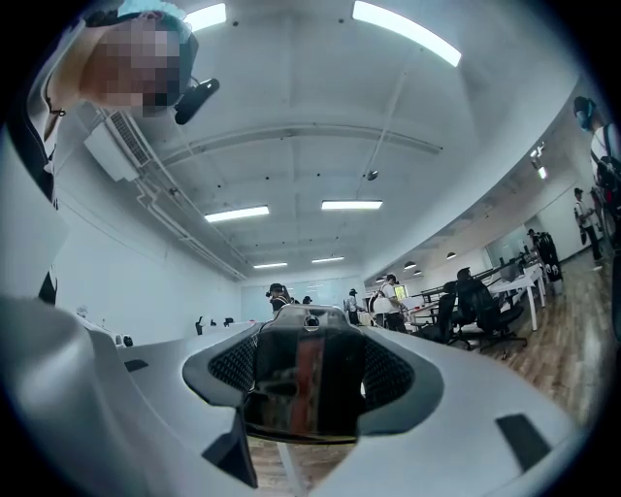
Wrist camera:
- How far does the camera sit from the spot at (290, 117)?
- about 59.1 in
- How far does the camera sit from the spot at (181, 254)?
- about 109.6 in
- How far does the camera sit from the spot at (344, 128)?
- about 65.9 in
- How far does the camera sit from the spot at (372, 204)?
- about 100.4 in
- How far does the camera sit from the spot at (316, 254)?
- about 242.0 in
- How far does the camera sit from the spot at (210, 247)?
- about 146.7 in
